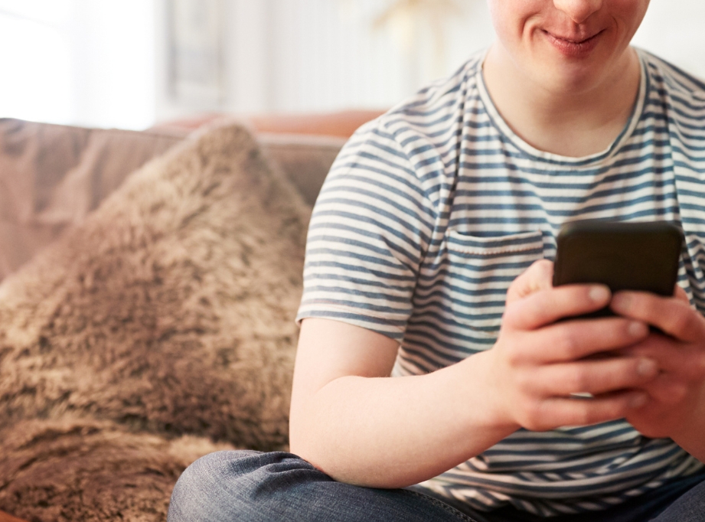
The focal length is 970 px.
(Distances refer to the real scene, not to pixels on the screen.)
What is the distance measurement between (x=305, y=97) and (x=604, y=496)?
164 inches

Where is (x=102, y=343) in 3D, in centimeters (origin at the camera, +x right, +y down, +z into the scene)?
(-31, 10, 124)

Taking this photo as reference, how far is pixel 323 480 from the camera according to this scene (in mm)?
805

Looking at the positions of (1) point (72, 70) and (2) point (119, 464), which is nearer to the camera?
(2) point (119, 464)

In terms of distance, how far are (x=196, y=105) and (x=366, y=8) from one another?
1.00 metres

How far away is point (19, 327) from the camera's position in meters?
1.25

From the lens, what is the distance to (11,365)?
123 centimetres

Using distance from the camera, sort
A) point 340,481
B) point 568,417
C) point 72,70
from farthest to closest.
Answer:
1. point 72,70
2. point 340,481
3. point 568,417

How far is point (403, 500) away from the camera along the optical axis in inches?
31.0

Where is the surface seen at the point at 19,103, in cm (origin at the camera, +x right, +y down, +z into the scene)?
(-123, -59, 364)

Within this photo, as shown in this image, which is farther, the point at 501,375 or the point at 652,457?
the point at 652,457

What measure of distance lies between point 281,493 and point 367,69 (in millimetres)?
4142

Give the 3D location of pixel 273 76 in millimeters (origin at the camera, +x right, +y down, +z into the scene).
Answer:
(-405, -950, 4973)

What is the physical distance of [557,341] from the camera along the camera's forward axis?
595 millimetres

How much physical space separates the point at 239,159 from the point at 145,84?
9.13 feet

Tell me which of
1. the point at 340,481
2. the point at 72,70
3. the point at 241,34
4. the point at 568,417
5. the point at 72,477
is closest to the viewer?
the point at 568,417

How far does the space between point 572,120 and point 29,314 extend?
2.44 ft

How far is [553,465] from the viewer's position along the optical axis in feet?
3.00

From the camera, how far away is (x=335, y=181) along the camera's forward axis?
36.4 inches

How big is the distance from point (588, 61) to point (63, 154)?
0.94 meters

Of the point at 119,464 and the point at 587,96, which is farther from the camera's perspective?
the point at 119,464

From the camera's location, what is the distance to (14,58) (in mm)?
3604

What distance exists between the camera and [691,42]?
13.7ft
